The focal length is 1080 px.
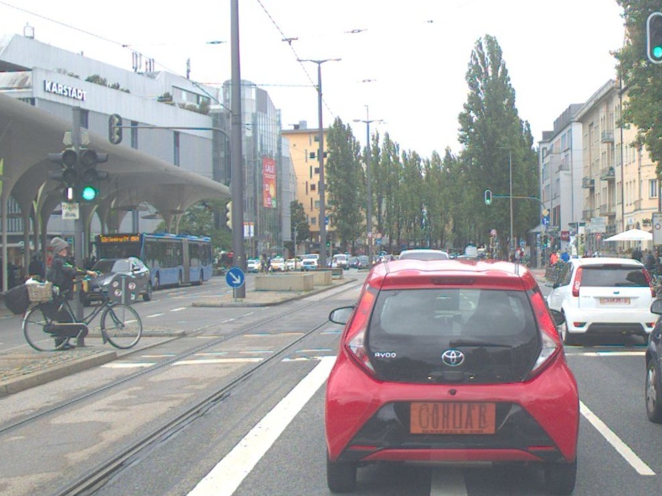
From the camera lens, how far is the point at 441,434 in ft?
21.0

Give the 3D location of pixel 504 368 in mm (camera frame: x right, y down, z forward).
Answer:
(1045, 696, 6457)

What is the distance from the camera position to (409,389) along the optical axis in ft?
21.2

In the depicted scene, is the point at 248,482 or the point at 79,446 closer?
the point at 248,482

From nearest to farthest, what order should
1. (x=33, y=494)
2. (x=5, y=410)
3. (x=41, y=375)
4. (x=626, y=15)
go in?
(x=33, y=494) → (x=5, y=410) → (x=41, y=375) → (x=626, y=15)

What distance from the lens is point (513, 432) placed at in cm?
636

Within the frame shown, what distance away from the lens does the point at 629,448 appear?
8.31m

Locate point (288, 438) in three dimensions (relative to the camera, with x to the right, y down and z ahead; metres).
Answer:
(-0.34, 1.48, 8.93)

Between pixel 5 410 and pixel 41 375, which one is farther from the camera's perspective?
pixel 41 375

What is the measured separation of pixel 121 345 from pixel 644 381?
867 cm

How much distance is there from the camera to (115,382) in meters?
13.7

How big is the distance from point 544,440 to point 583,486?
459mm

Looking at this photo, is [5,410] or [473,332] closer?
[473,332]

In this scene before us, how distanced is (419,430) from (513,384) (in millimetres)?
620

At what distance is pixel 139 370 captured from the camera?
585 inches

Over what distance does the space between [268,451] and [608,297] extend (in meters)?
10.3

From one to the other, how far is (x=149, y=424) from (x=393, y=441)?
3970 millimetres

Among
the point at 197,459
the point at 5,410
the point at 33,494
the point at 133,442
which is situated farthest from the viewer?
the point at 5,410

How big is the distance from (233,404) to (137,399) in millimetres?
1096

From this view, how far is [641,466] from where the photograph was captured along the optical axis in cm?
756

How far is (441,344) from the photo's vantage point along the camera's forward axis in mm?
6494

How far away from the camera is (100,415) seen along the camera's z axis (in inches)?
410

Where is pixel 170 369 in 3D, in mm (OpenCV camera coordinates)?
(-2115, 1543, 14719)
